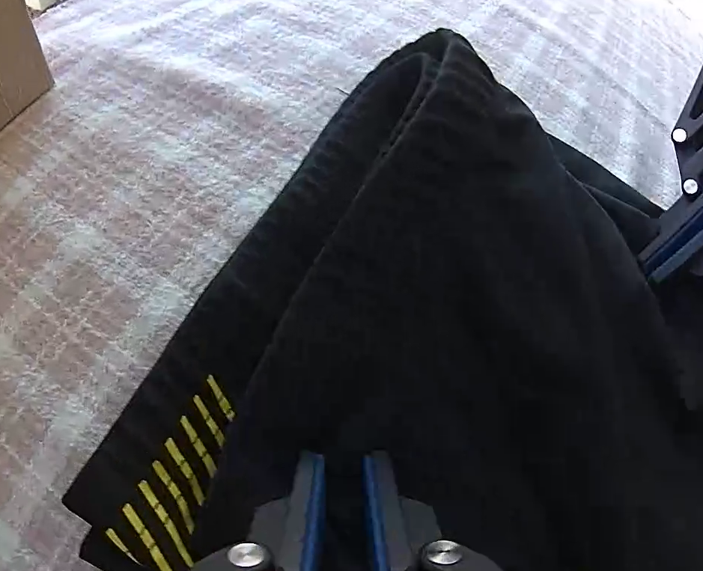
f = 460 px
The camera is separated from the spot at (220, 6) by 226 mm.
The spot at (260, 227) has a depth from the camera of 146 mm.
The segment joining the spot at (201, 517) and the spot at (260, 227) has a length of 90 mm.
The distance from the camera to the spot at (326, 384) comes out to 123 mm.
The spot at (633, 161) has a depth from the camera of 252 mm.
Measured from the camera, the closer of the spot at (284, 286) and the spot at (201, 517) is the spot at (201, 517).
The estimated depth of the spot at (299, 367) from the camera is 121 mm.
